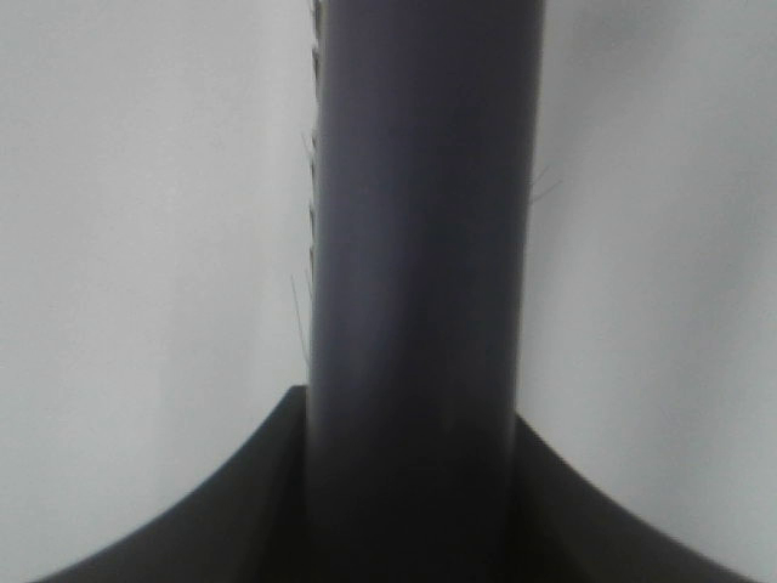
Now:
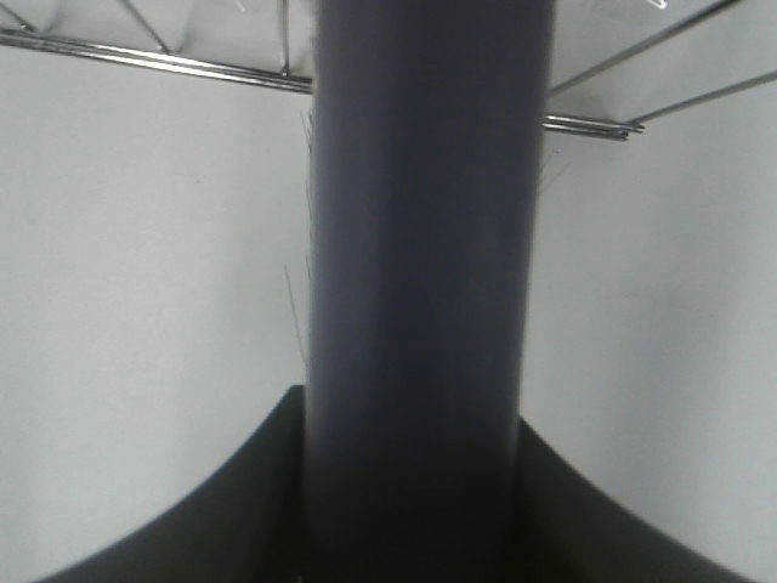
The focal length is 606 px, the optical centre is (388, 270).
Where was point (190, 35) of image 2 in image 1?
out of view
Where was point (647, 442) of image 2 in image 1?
[722, 200]
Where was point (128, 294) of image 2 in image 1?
out of view
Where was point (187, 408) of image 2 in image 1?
[276, 121]
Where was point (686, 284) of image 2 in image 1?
out of view
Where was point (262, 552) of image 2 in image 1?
on the gripper
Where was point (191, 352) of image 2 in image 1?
[282, 62]
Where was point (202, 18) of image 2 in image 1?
out of view
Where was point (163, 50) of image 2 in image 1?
out of view
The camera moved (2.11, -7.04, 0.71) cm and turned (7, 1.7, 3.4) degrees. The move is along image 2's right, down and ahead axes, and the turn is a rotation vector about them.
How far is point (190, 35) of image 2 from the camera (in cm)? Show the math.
In image 1: out of view, so can't triangulate
Depth by eye ≈ 19.3 cm
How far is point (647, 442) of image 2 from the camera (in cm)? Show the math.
In image 1: (722, 200)
Lens distortion: small
Corrected for the turn = (722, 200) rotated by (-7, -1.7, -3.4) degrees = (694, 256)
Shift in y = 256 - 442 = -186 px
Pixels from centre = 256 - 270 = -14 px
Depth = (focal length × move down - pixels from centre × move ahead) / shift = (606 × (-7.04) - (-14) × 0.71) / (-186) = (-4266.24 - (-9.94)) / (-186) = -4256.3 / (-186) = 22.9 cm
